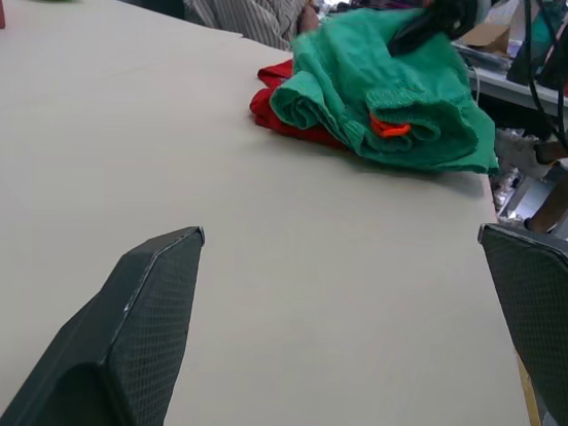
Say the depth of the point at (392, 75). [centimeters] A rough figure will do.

About 39 centimeters

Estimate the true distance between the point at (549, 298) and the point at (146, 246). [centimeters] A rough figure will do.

About 8 centimeters

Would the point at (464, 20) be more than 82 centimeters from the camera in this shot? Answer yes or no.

No

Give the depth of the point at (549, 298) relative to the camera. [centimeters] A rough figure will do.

About 7 centimeters

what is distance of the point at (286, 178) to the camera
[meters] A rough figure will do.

About 0.31 meters

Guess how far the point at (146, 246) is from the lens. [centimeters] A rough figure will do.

About 8 centimeters

